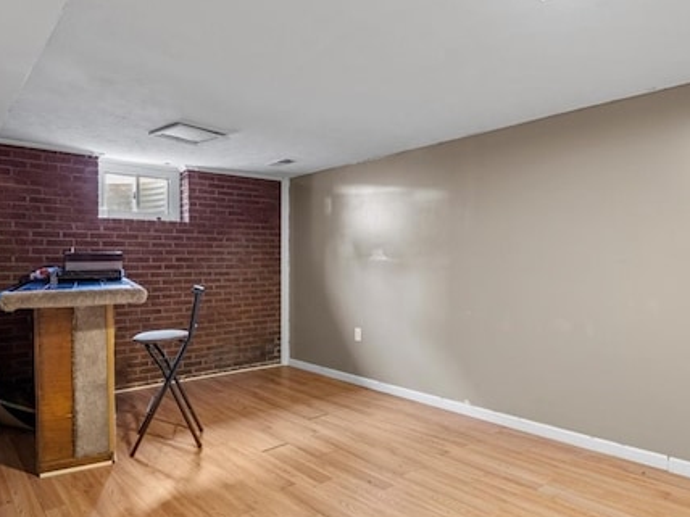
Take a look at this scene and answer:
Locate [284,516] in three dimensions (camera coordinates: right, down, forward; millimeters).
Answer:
(-276, 1177, 2236)

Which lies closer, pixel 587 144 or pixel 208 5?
pixel 208 5

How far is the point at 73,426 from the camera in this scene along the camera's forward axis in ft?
8.86

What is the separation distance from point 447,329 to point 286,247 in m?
2.29

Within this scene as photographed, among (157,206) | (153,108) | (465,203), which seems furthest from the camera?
(157,206)

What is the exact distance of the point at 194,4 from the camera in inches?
68.7

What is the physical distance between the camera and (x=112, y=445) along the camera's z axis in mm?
2786

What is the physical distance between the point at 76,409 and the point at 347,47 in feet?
7.84

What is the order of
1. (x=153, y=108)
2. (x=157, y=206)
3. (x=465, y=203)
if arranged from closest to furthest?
(x=153, y=108) < (x=465, y=203) < (x=157, y=206)

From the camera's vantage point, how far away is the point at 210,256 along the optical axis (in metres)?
4.91

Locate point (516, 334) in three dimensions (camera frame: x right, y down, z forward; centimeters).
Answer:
(120, 53, 341)

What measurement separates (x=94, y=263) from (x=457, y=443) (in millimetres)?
2663

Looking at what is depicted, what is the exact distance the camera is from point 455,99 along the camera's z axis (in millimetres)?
2838

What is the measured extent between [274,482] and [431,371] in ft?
5.81

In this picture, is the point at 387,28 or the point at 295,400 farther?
the point at 295,400

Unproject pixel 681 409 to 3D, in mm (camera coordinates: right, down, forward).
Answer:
(1835, 826, 2675)

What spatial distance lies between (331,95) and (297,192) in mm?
2610

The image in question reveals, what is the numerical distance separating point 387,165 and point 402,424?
2196 millimetres

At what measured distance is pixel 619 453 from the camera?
289 centimetres

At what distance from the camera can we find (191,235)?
4761 mm

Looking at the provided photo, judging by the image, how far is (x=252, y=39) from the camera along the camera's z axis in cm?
204

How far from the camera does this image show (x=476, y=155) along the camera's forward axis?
364 cm
